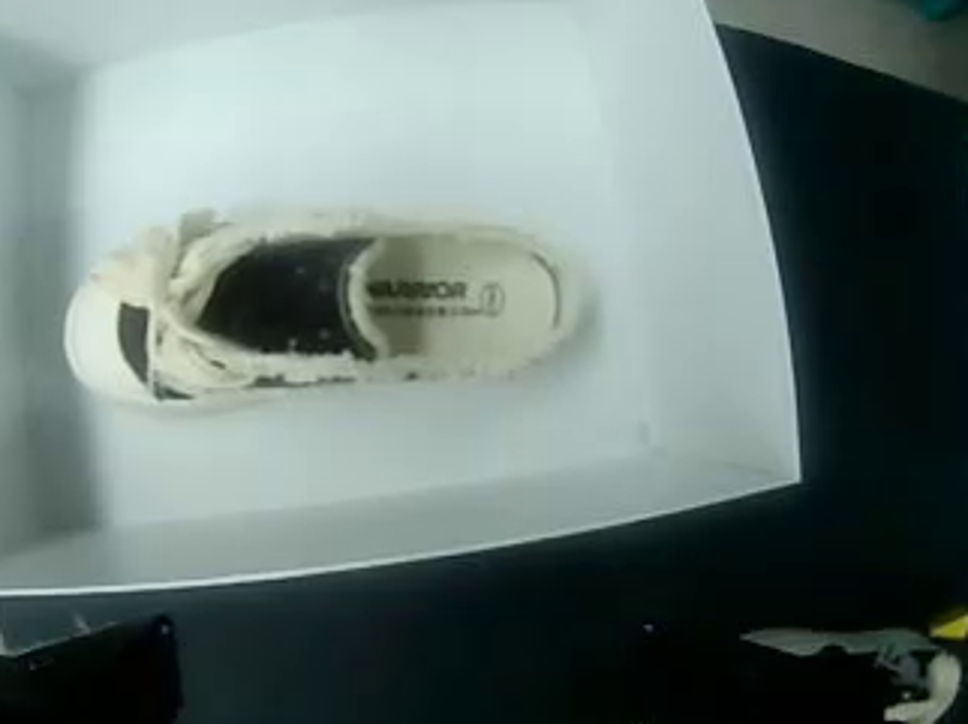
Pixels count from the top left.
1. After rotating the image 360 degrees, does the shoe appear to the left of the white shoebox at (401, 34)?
Yes
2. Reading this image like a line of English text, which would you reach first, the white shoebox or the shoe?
The shoe
